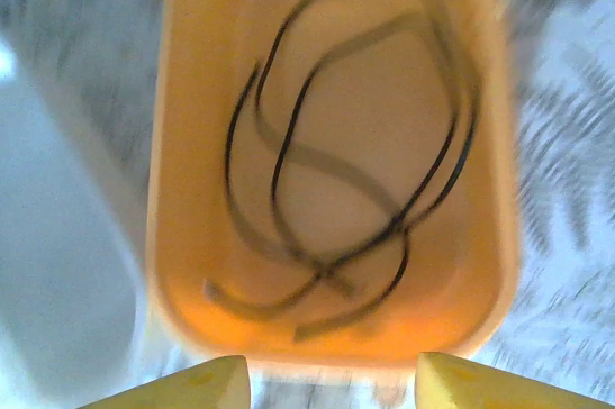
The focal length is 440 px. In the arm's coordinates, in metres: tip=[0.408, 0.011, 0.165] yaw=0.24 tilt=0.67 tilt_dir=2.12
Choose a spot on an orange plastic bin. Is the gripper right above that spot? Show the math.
Orange plastic bin: pixel (362, 43)
Going straight down, the gripper lands at: (394, 328)
Gap right in the image ≈ -0.011 m
Gap up in the image ≈ 0.165 m
Image right, in the arm's axes = (cos(yaw), sin(yaw)) = (cos(0.24), sin(0.24)) = (0.971, 0.238)
Image up, in the arm's axes = (-sin(yaw), cos(yaw)) = (-0.238, 0.971)
Move = gap right · image right + gap up · image up = -0.011 · (0.971, 0.238) + 0.165 · (-0.238, 0.971) = (-0.050, 0.158) m
Goal = tip + move = (0.408, 0.011) + (-0.050, 0.158) = (0.358, 0.169) m
Length of the move = √((-0.050)² + 0.158²) = 0.166 m
Lined up (within 0.02 m)? 0.166 ≥ 0.02, so no
